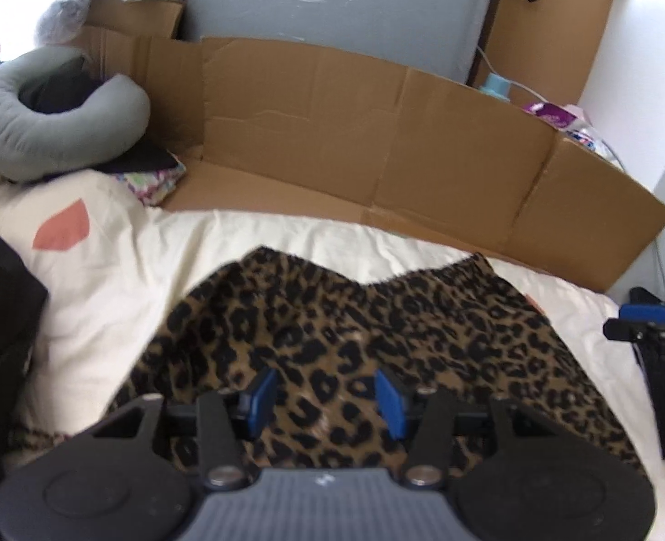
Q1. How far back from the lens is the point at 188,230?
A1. about 0.348 m

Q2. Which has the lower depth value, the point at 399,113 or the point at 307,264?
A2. the point at 307,264

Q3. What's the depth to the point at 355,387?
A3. about 0.242 m

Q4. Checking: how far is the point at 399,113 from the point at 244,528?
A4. about 0.453 m

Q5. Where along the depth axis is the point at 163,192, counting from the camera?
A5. about 0.416 m

